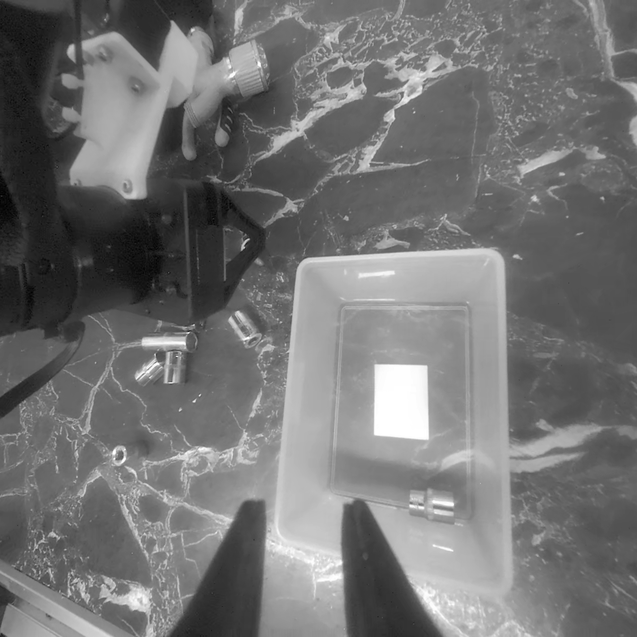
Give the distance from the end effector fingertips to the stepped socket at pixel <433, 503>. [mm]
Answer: 151 millimeters
